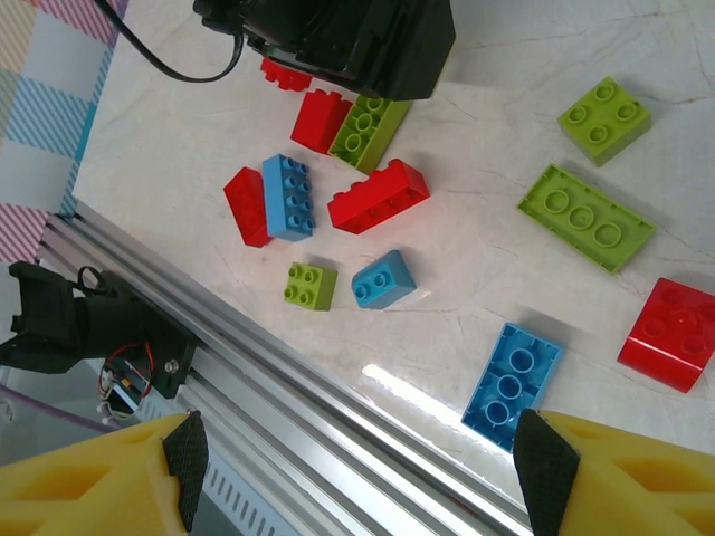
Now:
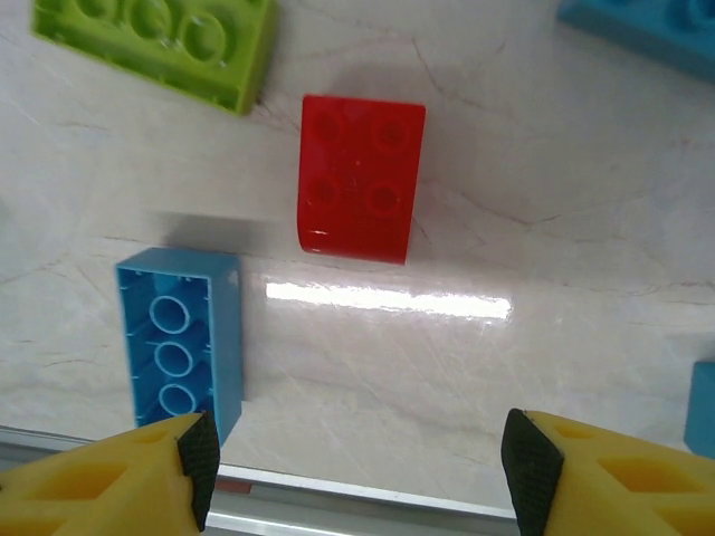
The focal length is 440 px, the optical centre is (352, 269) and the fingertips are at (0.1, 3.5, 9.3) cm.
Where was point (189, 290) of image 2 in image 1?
[538, 352]
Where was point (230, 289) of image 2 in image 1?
[558, 363]
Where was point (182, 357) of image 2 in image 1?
[515, 388]
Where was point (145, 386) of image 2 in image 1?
[480, 397]
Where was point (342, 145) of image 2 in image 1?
[676, 309]
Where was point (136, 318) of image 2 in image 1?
[499, 356]
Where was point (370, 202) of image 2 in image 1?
[684, 344]
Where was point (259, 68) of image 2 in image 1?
[631, 256]
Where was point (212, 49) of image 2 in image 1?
[609, 240]
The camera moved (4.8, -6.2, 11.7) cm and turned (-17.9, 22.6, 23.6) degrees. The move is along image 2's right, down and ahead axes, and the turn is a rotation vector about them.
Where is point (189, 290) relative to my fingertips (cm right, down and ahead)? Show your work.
In image 1: (538, 352)
Lens distortion: small
With the camera's turn undone = (538, 352) rotated by (17.9, -22.6, -23.6) degrees = (347, 173)
Shift in x = 347 - 189 = 158 px
Pixels from centre = 347 - 352 = -5 px
Depth = (focal length · move right - pixels from centre · move ahead) / shift = (440 · 4.8 - (-5) · 11.7) / 158 = (2112 - (-58.5)) / 158 = 2170.5 / 158 = 13.7 cm
Right of the camera = (x - centre x) · depth / focal length = (189 - 352) · 13.7 / 440 = -5.1 cm
Down from the camera = (y - centre y) · depth / focal length = (290 - 269) · 13.7 / 440 = 0.7 cm
From the fingertips = (right, down, depth) - fingertips = (-5.1, 0.7, 13.7) - (0.1, 3.5, 9.3) = (-5.2, -2.8, 4.4) cm
Between the fingers? no
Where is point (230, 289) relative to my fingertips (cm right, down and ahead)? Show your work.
In image 1: (558, 363)
Lens distortion: small
With the camera's turn undone = (558, 363) rotated by (17.9, -22.6, -23.6) degrees = (366, 175)
Shift in x = 366 - 230 = 136 px
Pixels from centre = 366 - 352 = 14 px
Depth = (focal length · move right - pixels from centre · move ahead) / shift = (440 · 4.8 - 14 · 11.7) / 136 = (2112 - 163.8) / 136 = 1948.2 / 136 = 14.3 cm
Right of the camera = (x - centre x) · depth / focal length = (230 - 352) · 14.3 / 440 = -4.0 cm
Down from the camera = (y - centre y) · depth / focal length = (289 - 269) · 14.3 / 440 = 0.7 cm
From the fingertips = (right, down, depth) - fingertips = (-4.0, 0.7, 14.3) - (0.1, 3.5, 9.3) = (-4.1, -2.8, 5.0) cm
Between the fingers? no
